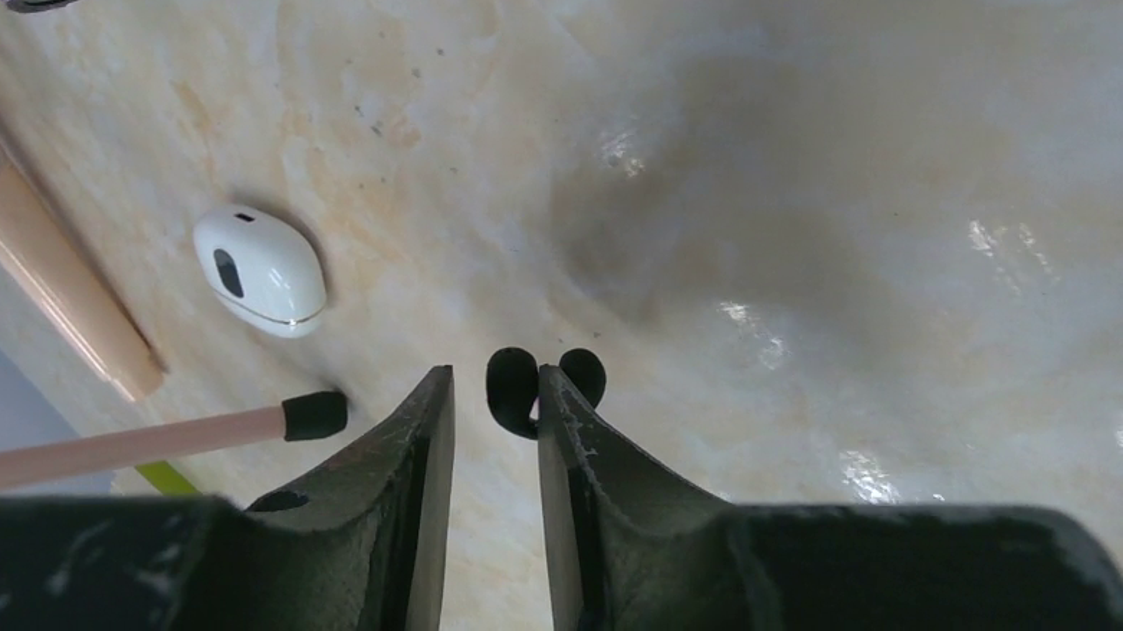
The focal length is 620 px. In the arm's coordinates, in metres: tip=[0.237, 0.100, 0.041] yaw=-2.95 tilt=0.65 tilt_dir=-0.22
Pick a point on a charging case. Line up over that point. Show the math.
Charging case: at (260, 268)
Where the gripper would land: (497, 375)
Error right in the image ~ -0.100 m
Error up in the image ~ -0.010 m (as if seen from straight overhead; perspective puts the point's pixel above the landing spot)
Image right, in the arm's axes = (cos(yaw), sin(yaw)) = (cos(-2.95), sin(-2.95)) = (-0.982, -0.190)
Image up, in the arm's axes = (-sin(yaw), cos(yaw)) = (0.190, -0.982)
Move = error right * image right + error up * image up = -0.100 * (-0.982, -0.190) + (-0.010) * (0.190, -0.982) = (0.096, 0.029) m
New position = tip + move = (0.237, 0.100) + (0.096, 0.029) = (0.333, 0.129) m
Length of the move = sqrt(0.096**2 + 0.029**2) = 0.100 m
Lined up before the move (within 0.02 m)? 0.100 >= 0.02, so no
